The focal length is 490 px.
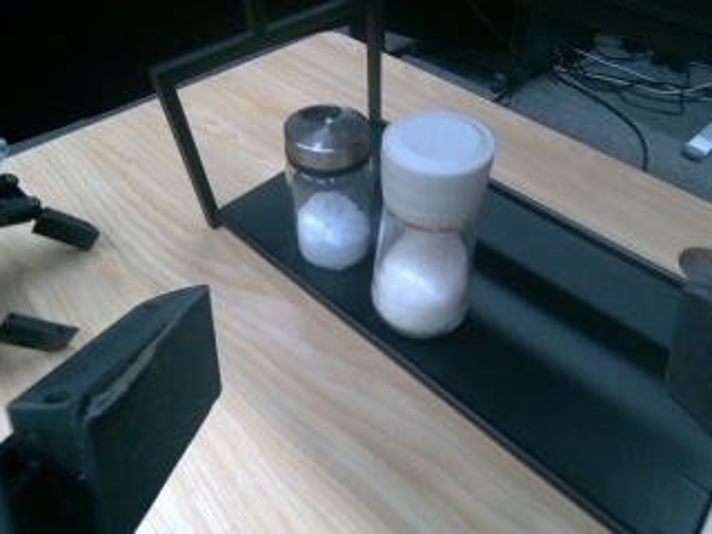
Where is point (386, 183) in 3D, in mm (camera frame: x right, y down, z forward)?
(16, -42, 243)

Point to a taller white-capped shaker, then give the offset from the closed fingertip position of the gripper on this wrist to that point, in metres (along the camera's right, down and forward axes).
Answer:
(430, 223), offset (0.020, -0.029, 0.131)

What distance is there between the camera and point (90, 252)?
392 mm

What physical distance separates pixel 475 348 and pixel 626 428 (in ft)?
0.325

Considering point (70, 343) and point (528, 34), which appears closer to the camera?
point (70, 343)

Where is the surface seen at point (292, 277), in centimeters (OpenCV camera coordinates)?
(-4.5, 0.7, 35.7)

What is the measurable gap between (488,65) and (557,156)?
5.278 feet

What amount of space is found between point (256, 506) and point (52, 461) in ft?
0.749

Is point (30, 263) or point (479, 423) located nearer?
point (479, 423)

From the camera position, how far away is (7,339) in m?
0.303

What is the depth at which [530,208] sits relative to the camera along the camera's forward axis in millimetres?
397

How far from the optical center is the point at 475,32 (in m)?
1.781

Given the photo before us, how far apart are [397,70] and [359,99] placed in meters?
0.088

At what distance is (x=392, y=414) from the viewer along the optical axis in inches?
11.53

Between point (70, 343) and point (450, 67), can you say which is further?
point (450, 67)

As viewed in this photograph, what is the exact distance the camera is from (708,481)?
247 mm

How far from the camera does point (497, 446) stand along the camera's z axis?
10.87 inches

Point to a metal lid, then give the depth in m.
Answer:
(328, 139), 0.289 m

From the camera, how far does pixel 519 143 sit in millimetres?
482
